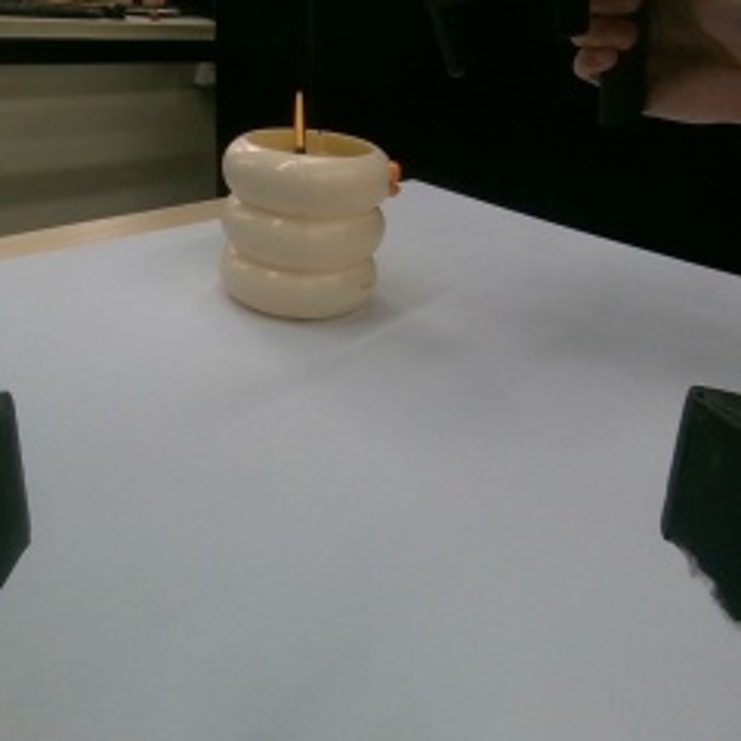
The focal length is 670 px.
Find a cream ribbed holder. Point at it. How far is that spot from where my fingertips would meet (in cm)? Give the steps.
Where the fingertips would meet: pixel (335, 416), depth ~ 11.4 cm
Cream ribbed holder: pixel (304, 214), depth ~ 37.7 cm
Ahead = object depth - fingertip depth = 37.7 - 11.4 = 26.3 cm
Right of the fingertips ~ 0.5 cm
Down from the fingertips ~ -9.6 cm
Distance = sqrt(ahead**2 + right**2 + down**2) = sqrt(26.3**2 + 0.5**2 + (-9.6)**2) = 28.0 cm
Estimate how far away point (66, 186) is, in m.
1.66
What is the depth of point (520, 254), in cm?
55.6
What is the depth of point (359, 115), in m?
1.34
